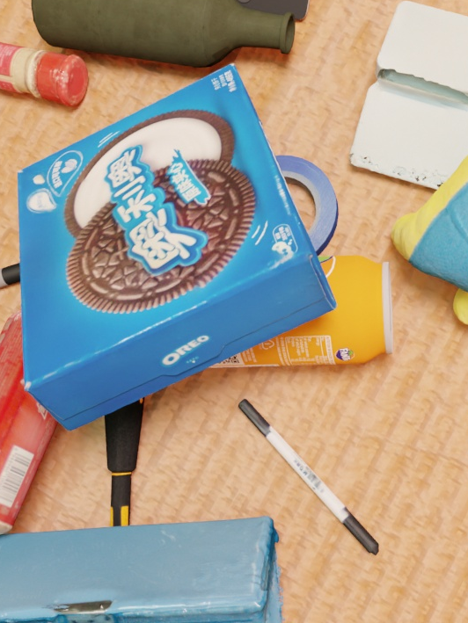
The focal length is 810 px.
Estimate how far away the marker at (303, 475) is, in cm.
60.6
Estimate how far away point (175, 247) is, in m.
0.544
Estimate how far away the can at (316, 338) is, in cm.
59.1
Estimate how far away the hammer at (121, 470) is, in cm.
61.8
